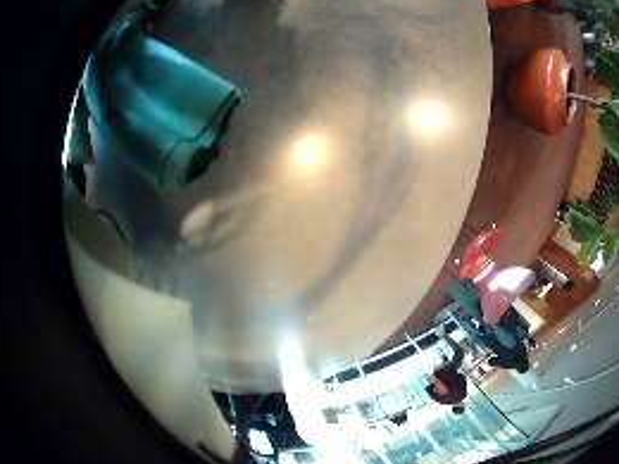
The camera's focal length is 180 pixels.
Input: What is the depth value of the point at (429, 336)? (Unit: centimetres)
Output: 260.1 centimetres
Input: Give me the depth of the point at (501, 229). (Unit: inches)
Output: 28.9 inches
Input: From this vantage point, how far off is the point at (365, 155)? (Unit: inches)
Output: 2.5 inches
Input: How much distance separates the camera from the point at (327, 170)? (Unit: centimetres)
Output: 6.7 centimetres
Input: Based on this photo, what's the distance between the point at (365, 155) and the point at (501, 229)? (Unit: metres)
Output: 1.380 metres
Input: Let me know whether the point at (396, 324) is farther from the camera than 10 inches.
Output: no
